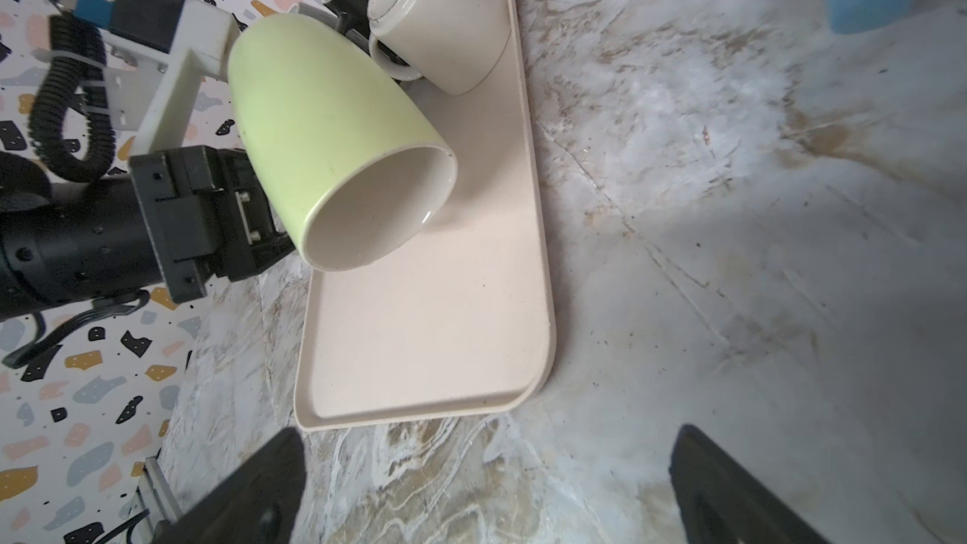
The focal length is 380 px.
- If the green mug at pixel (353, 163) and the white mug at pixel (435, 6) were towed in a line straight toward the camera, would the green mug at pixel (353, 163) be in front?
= yes
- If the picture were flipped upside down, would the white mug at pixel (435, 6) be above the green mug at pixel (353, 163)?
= no
